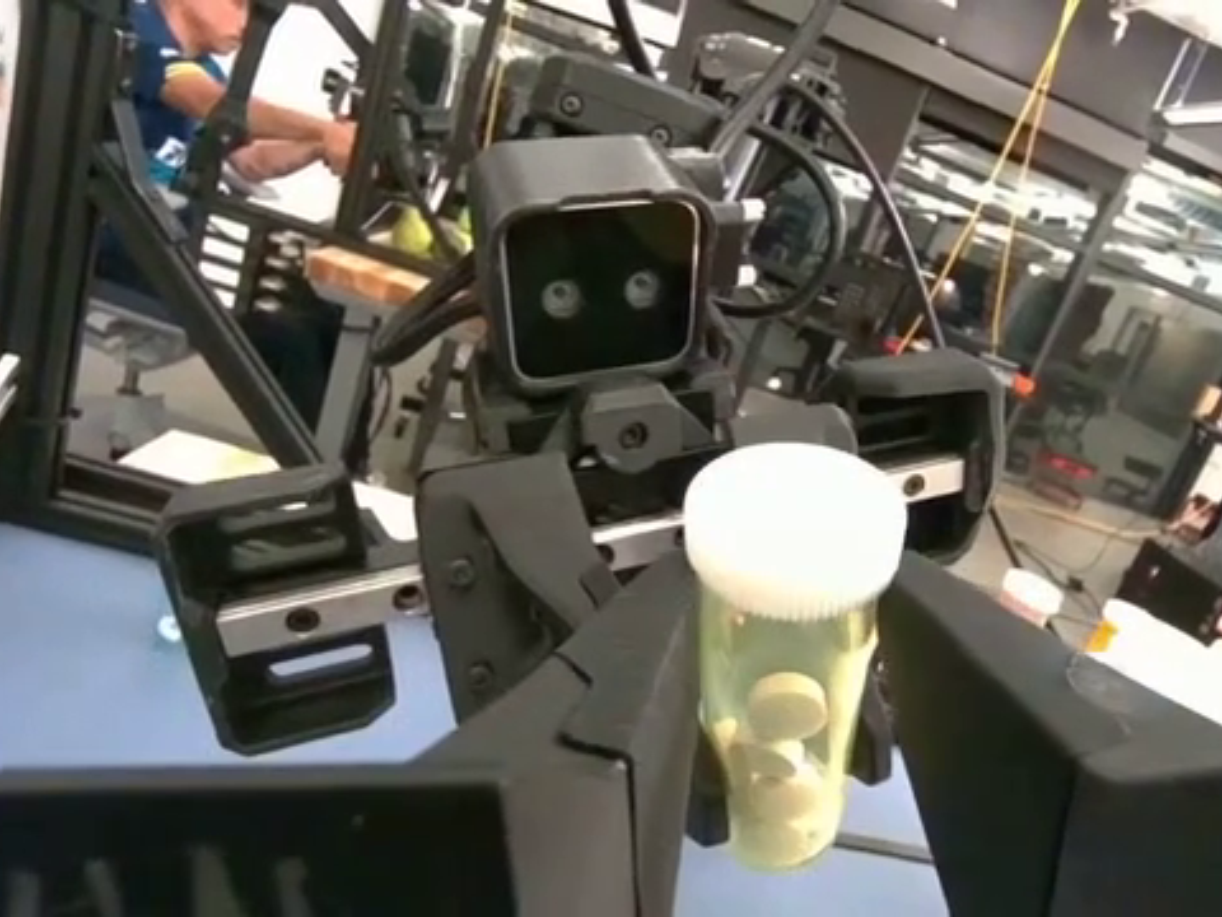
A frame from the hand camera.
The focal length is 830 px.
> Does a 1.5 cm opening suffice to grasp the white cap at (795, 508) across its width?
Nope.
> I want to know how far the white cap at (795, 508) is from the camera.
0.100 m.
